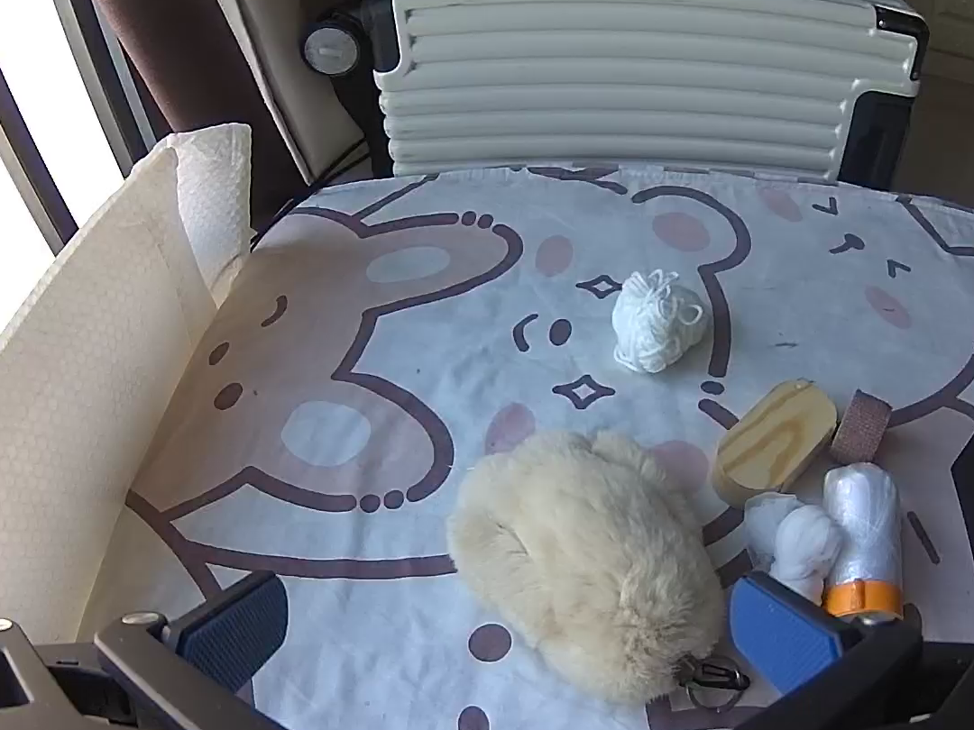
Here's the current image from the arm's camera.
> Relative to the cream fluffy keychain toy, is the wooden oval block near (774, 452) on the left or the right in the image?
right
> In this wrist-camera image, is the white ribbed suitcase near (637, 68) farther from the camera than the brown tape roll or closer to it?
farther
> The brown tape roll is fixed in place; which horizontal direction should the cream fluffy keychain toy be shifted to reach it?
right
